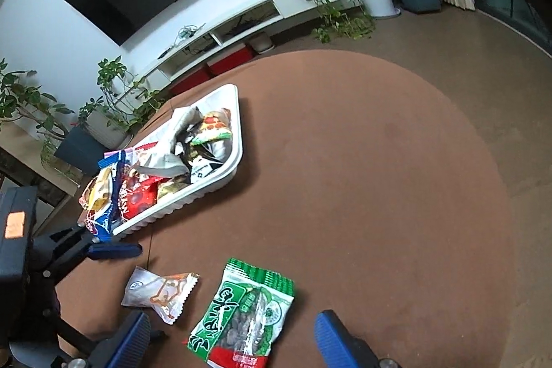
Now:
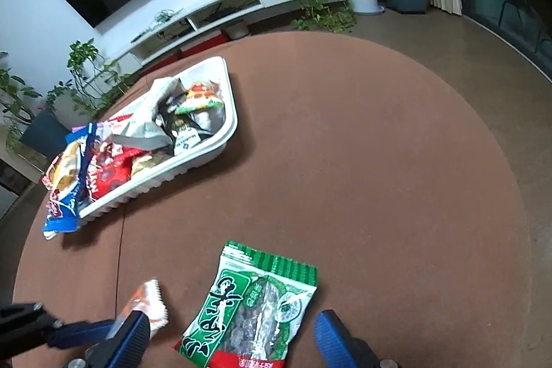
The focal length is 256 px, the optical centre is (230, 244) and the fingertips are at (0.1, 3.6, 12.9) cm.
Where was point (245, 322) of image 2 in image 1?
[240, 325]
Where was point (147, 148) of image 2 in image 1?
[168, 176]
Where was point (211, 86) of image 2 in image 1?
[224, 115]
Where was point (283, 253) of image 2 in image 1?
[274, 268]
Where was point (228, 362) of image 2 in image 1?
[224, 357]
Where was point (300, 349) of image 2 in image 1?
[283, 348]
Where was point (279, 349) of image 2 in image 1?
[263, 347]
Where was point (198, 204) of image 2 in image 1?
[211, 224]
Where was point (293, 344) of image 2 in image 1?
[276, 343]
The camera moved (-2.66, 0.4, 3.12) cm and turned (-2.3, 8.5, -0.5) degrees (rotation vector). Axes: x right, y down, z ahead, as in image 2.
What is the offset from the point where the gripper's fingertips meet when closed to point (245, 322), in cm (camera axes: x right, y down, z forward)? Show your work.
In image 1: (240, 325)
Lens distortion: small
With the camera's turn undone = (240, 325) rotated by (2.3, -8.5, 0.5) degrees = (201, 314)
Shift in x = 201 - 245 = -44 px
Pixels from centre = 201 - 230 = -29 px
Depth = (focal length × move right - pixels from centre × move ahead) / shift = (256 × (-2.66) - (-29) × 3.12) / (-44) = (-680.96 - (-90.48)) / (-44) = -590.48 / (-44) = 13.4 cm
Right of the camera ≈ 0.9 cm
Down from the camera ≈ 4.2 cm
From the fingertips = (right, down, depth) - fingertips = (0.9, 4.2, 13.4) - (0.1, 3.6, 12.9) = (0.8, 0.6, 0.5) cm
Is that point where the fingertips would close? yes
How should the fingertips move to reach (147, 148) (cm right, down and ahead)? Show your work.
In image 1: (168, 176)
Lens distortion: too large to triangulate
Depth by eye ≈ 21.6 cm
Right of the camera ≈ -7.6 cm
Down from the camera ≈ -8.9 cm
From the fingertips = (right, down, depth) - fingertips = (-7.6, -8.9, 21.6) - (0.1, 3.6, 12.9) = (-7.7, -12.5, 8.7) cm
Is that point where the fingertips would close? no
